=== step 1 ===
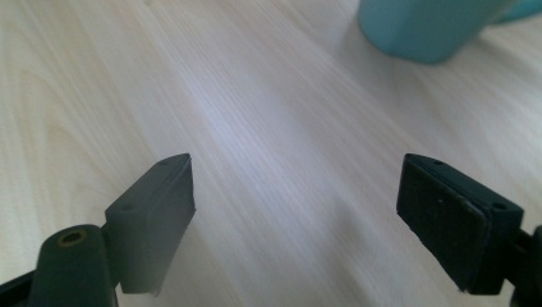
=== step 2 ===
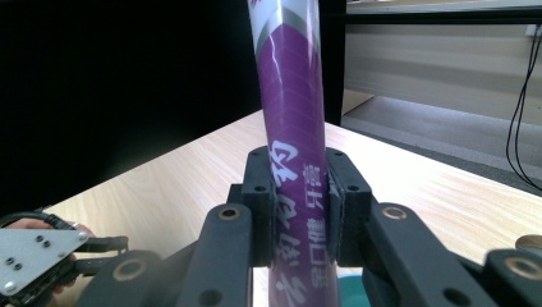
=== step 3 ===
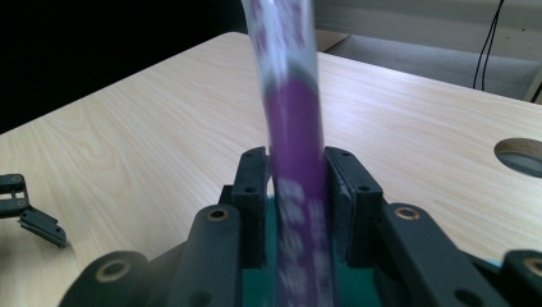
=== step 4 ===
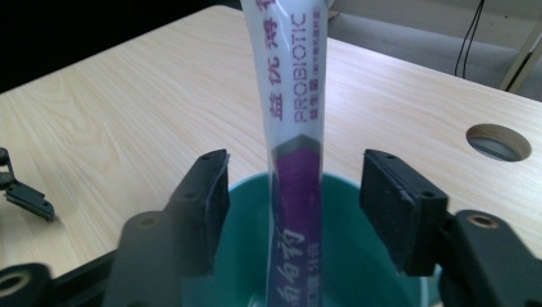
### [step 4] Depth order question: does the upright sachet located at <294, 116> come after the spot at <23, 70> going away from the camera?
nope

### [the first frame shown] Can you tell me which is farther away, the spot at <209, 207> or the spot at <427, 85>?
the spot at <427, 85>

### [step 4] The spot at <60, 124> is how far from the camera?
34.9 centimeters

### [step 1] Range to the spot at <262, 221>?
13.5 centimeters

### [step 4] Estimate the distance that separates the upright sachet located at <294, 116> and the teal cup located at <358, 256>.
9.1 centimeters

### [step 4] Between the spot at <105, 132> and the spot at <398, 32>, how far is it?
181.8 centimeters

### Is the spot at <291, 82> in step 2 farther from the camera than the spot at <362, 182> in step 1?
nope

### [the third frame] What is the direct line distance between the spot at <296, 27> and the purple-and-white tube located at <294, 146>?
3.5 centimeters

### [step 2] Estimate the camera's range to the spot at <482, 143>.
138.8 centimeters

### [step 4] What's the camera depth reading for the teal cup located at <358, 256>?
13.7 centimeters

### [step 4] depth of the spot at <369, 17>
136.2 centimeters

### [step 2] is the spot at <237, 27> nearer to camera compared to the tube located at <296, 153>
nope

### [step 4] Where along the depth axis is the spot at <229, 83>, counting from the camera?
36.9 centimeters

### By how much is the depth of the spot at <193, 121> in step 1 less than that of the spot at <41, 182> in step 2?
55.2 centimeters

